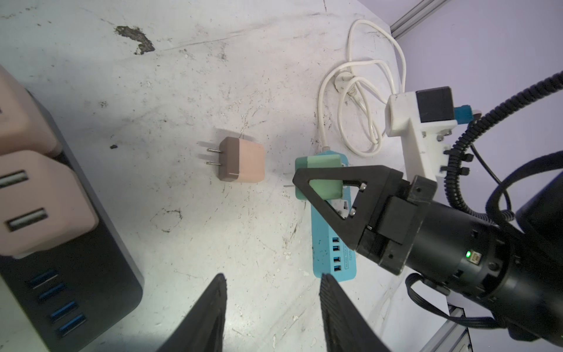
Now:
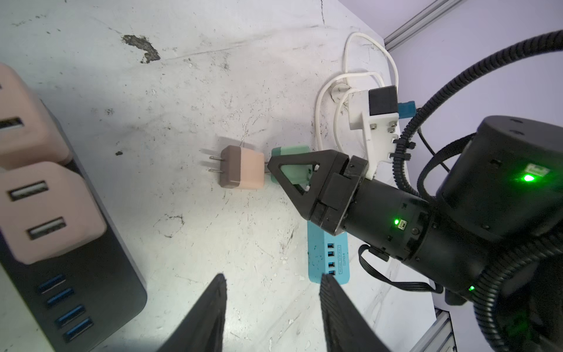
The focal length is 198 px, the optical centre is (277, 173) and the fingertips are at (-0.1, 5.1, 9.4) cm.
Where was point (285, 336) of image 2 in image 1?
[290, 333]
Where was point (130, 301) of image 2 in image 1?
[125, 297]
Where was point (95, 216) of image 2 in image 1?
[84, 208]
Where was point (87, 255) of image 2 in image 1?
[79, 250]
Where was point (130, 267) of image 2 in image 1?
[125, 262]
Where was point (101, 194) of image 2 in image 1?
[96, 189]
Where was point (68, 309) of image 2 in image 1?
[61, 305]
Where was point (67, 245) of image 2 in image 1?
[49, 237]
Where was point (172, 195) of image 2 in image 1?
[169, 189]
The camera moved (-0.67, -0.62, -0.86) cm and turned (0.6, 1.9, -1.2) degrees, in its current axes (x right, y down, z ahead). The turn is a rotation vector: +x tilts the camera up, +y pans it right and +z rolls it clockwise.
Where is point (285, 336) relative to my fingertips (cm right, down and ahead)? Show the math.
In image 1: (290, 333)
Lens distortion: small
With the camera's turn undone = (290, 333) rotated by (-0.6, -1.9, 1.2) degrees = (280, 336)
Parallax in x = 280 − 285 = -5 px, too small to triangulate
Estimated depth ≈ 23.5 cm
Right of the camera ≈ 1.0 cm
Down from the camera ≈ 18.1 cm
Offset = (right, down, depth) − fingertips = (1.0, 18.1, 23.5) − (-0.1, 5.1, 9.4) = (1.1, 13.0, 14.1) cm
If I closed now, would that point be between the fingertips? no
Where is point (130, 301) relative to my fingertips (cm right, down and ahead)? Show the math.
In image 1: (125, 297)
Lens distortion: small
With the camera's turn undone = (125, 297) rotated by (-0.6, -1.9, 1.2) degrees = (111, 300)
Parallax in x = 111 − 130 = -19 px
Pixels from centre = 111 − 277 = -166 px
Depth = (focal length × move right − pixels from centre × move ahead) ÷ parallax = (198 × (-0.67) − (-166) × (-0.86)) ÷ (-19) = (-132.66 − 142.76) ÷ (-19) = -275.42 ÷ (-19) = 14.5 cm
Right of the camera ≈ -10.8 cm
Down from the camera ≈ 8.8 cm
Offset = (right, down, depth) − fingertips = (-10.8, 8.8, 14.5) − (-0.1, 5.1, 9.4) = (-10.7, 3.7, 5.1) cm
If I closed now, would that point be between the fingertips? no
